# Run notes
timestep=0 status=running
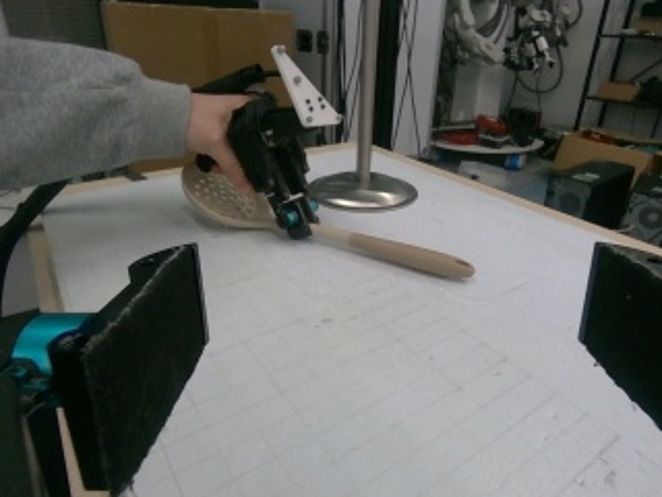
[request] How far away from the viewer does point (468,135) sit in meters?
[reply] 3.121 m
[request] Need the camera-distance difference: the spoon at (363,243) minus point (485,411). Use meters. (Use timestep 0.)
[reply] 0.170 m
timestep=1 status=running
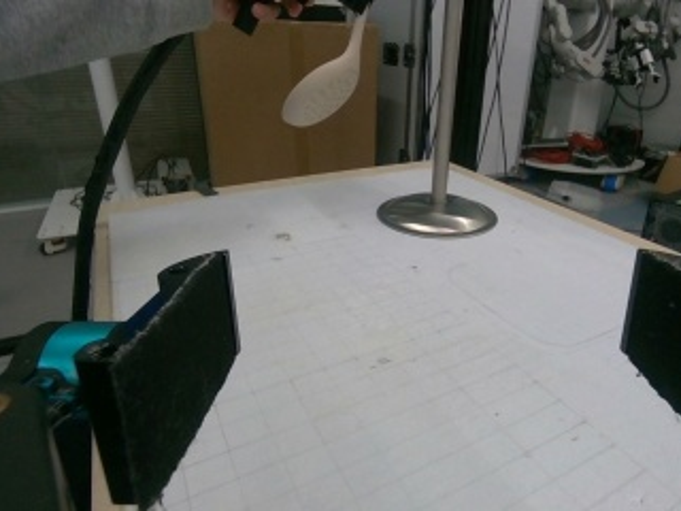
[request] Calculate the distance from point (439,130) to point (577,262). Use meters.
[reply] 0.212 m
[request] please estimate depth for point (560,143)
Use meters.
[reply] 2.948 m
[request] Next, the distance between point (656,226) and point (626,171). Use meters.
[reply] 1.555 m
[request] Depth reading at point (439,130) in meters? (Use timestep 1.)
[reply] 0.528 m
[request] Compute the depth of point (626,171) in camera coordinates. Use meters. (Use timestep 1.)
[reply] 2.786 m
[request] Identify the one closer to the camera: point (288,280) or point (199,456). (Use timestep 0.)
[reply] point (199,456)
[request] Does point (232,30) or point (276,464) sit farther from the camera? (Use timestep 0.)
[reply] point (232,30)
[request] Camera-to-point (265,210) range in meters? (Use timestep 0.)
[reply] 0.498 m
